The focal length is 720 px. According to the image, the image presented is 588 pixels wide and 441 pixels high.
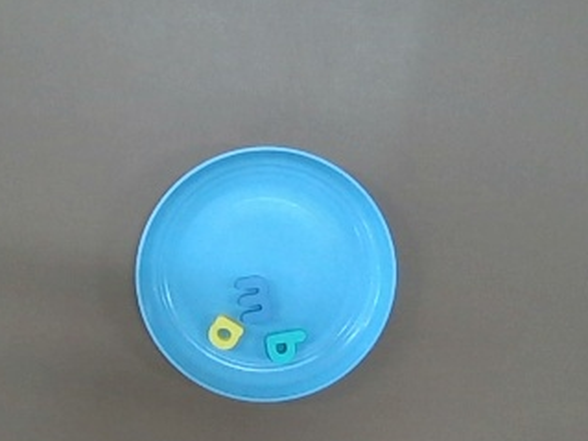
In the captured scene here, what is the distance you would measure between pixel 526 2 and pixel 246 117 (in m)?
0.226

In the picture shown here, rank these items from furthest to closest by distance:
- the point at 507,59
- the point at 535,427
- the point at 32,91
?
the point at 535,427, the point at 507,59, the point at 32,91

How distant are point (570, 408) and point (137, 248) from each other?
0.380 m

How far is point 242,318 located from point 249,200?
0.305 feet

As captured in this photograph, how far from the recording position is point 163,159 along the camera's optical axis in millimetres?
547

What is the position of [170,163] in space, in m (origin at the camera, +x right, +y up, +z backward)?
(-0.096, 0.044, -0.548)

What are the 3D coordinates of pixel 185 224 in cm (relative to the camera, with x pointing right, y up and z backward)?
(-8.4, -0.3, -54.3)

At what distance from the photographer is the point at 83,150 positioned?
53.9 cm

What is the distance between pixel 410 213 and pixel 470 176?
0.054 metres

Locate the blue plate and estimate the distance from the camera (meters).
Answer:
(268, 189), 0.551 meters

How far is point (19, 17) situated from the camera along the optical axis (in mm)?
523

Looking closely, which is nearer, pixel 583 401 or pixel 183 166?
pixel 183 166

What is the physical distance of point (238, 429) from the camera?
0.579 m

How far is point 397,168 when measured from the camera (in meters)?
0.568

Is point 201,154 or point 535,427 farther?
point 535,427

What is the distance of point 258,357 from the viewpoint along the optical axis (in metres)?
0.565

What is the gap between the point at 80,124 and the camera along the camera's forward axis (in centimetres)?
53.7

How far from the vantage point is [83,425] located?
0.564m
